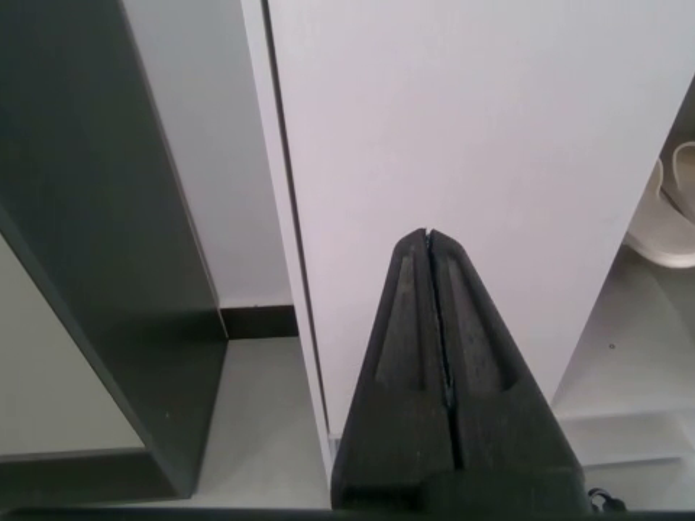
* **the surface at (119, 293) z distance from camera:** 47 centimeters
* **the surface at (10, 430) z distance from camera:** 50 centimeters
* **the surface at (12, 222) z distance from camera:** 34 centimeters
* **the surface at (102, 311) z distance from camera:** 44 centimeters
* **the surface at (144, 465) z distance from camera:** 57 centimeters
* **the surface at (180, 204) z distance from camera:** 63 centimeters
